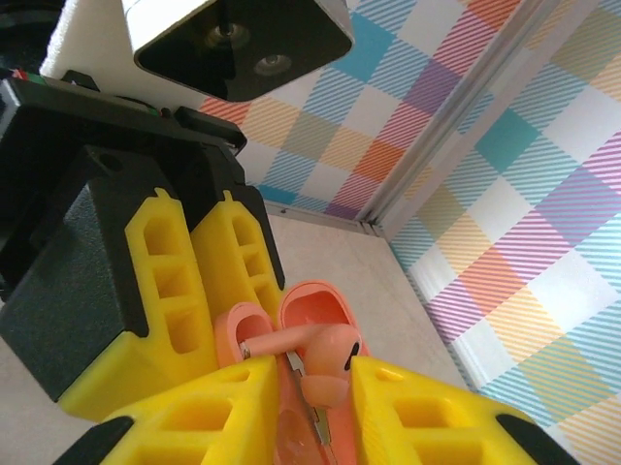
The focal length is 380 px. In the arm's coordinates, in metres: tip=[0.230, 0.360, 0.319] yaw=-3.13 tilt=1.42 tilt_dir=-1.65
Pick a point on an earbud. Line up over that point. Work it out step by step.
Earbud: pixel (329, 353)
Going straight down, the gripper lands at: (295, 394)
Error right in the picture ≈ 0.005 m
Error up in the picture ≈ 0.008 m
Picture right, in the arm's axes = (cos(yaw), sin(yaw)) = (cos(-3.13), sin(-3.13)) = (-1.000, -0.012)
Picture up, in the arm's axes = (-sin(yaw), cos(yaw)) = (0.012, -1.000)
Move = error right × picture right + error up × picture up = 0.005 × (-1.000, -0.012) + 0.008 × (0.012, -1.000) = (-0.005, -0.008) m
New position = tip + move = (0.230, 0.360) + (-0.005, -0.008) = (0.225, 0.352) m
Length of the move = √((-0.005)² + (-0.008)²) = 0.009 m
Lined up before the move (within 0.02 m)? 0.009 < 0.02, so yes
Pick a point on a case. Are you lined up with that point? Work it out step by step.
Case: pixel (321, 301)
Going straight down, the gripper lands at: (295, 394)
Error right in the picture ≈ 0.004 m
Error up in the picture ≈ 0.027 m
Picture right, in the arm's axes = (cos(yaw), sin(yaw)) = (cos(-3.13), sin(-3.13)) = (-1.000, -0.012)
Picture up, in the arm's axes = (-sin(yaw), cos(yaw)) = (0.012, -1.000)
Move = error right × picture right + error up × picture up = 0.004 × (-1.000, -0.012) + 0.027 × (0.012, -1.000) = (-0.004, -0.027) m
New position = tip + move = (0.230, 0.360) + (-0.004, -0.027) = (0.226, 0.333) m
Length of the move = √((-0.004)² + (-0.027)²) = 0.027 m
Lined up (within 0.02 m)? 0.027 ≥ 0.02, so no
